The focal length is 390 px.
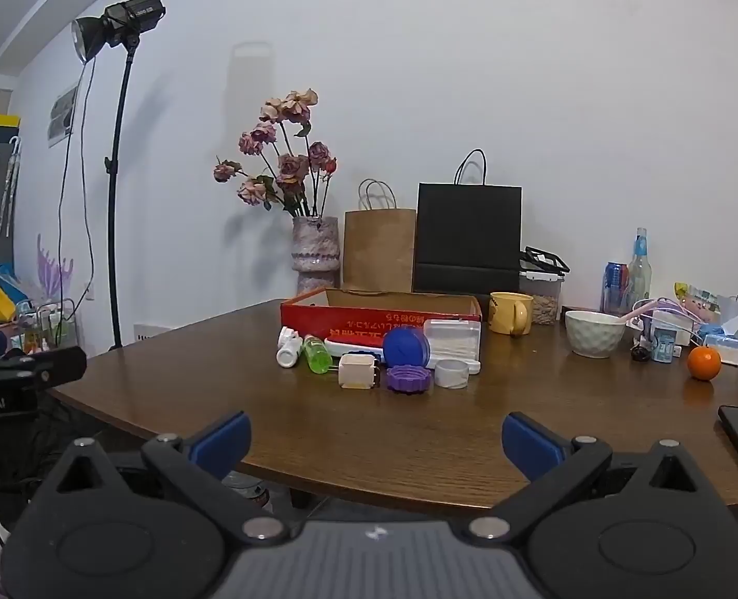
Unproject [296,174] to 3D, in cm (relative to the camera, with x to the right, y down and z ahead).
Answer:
(-17.7, -30.7, 89.9)

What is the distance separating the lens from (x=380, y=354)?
1.758 feet

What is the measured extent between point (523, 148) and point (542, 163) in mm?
63

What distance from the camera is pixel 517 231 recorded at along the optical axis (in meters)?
0.839

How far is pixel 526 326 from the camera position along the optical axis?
73.6 centimetres

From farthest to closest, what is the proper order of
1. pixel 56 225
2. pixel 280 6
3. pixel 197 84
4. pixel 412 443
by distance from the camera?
pixel 56 225 → pixel 197 84 → pixel 280 6 → pixel 412 443

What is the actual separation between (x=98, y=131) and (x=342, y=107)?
1302 millimetres

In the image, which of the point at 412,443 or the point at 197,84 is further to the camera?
the point at 197,84

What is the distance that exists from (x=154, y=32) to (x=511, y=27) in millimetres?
1489

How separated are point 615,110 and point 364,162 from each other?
73.5 cm

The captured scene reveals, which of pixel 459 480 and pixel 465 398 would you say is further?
pixel 465 398

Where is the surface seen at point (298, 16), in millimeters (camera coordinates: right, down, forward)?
(-242, -969, 1040)

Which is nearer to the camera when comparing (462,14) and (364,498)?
(364,498)

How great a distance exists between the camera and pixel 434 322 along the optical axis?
1.815 ft

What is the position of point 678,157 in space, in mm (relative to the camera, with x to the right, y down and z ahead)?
(849, -415, 761)

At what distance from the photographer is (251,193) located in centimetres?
92.4

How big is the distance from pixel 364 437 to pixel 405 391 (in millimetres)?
119

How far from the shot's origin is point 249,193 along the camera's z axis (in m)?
0.923

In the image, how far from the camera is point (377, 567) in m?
0.044

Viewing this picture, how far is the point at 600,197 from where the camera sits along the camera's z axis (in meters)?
0.861

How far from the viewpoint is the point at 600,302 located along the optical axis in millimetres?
900

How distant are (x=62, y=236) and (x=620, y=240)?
95.35 inches

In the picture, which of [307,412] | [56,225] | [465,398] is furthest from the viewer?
[56,225]
